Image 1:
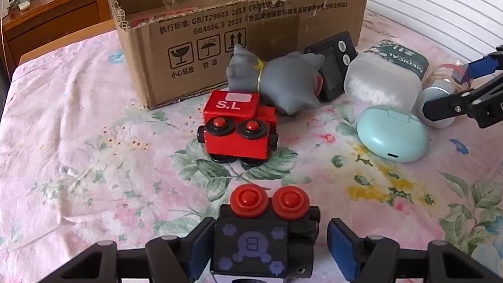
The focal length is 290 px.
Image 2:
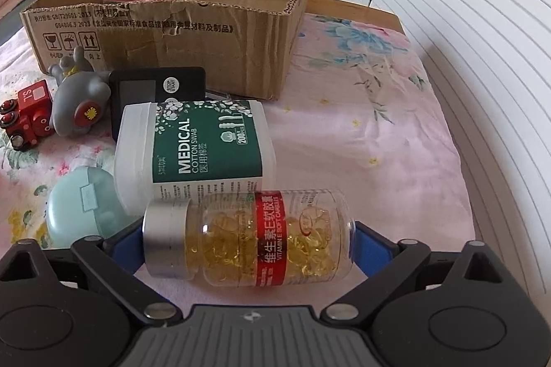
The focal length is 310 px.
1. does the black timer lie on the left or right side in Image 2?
left
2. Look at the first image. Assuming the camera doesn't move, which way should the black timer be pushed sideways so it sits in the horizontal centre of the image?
left
